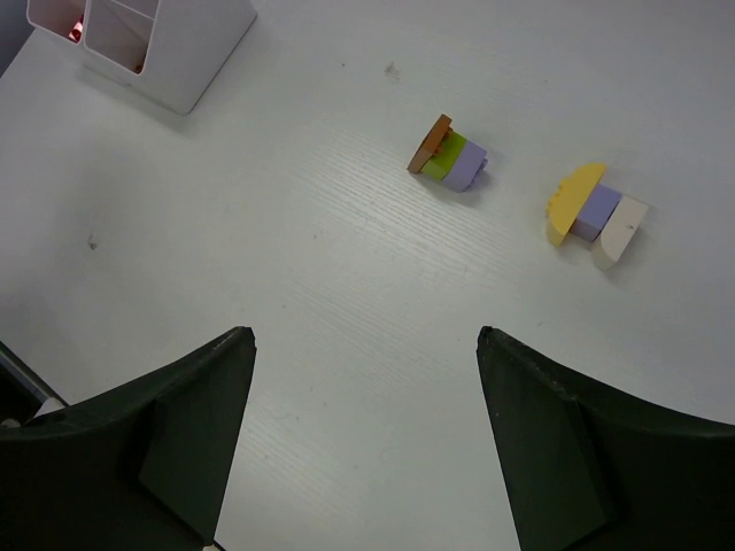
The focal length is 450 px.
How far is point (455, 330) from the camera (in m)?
0.361
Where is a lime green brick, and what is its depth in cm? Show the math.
Position in the image: (440, 163)
Endpoints: (431, 176), (461, 136)
Span in pixels = √((461 - 431)² + (176 - 136)²) = 50 px
True span ≈ 3.9 cm
Distance = focal length × true span / span in pixels = 450 × 3.9 / 50 = 35.1 cm
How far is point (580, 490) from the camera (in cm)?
7.6
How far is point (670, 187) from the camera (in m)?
0.346
